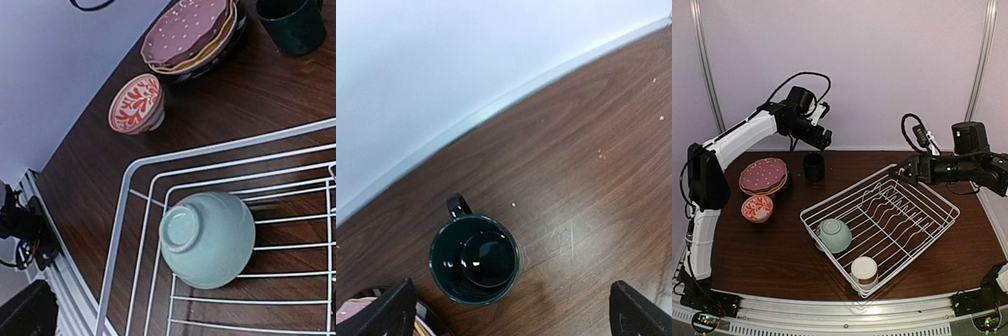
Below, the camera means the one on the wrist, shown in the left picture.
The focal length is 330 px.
teleop here, will the green bowl near 208,238 fit between the pads at 18 cm open?
yes
Estimate depth: the green bowl near 208,238. (Unit: cm) Round it. Reply in plain English.
It's 32 cm away.
